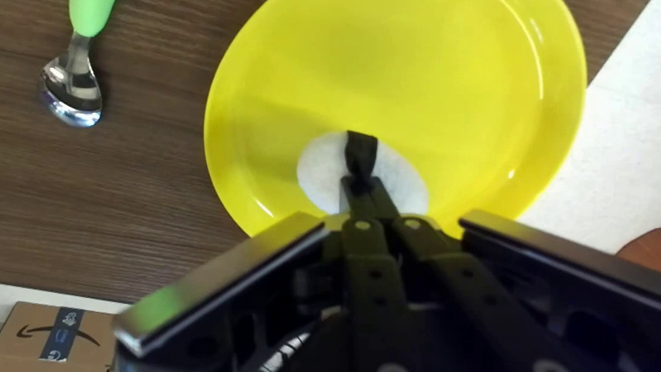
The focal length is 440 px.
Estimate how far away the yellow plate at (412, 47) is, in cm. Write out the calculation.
Actual span ≈ 17.4 cm
Edge pixels: (211, 87), (584, 88)
Apparent span = √((584 − 211)² + (88 − 87)²) = 373 px
Distance = focal length × actual span ÷ apparent span = 440 × 17.4 ÷ 373 = 20.5 cm
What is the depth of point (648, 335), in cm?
9.0
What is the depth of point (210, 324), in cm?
9.1
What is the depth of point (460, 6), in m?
0.200
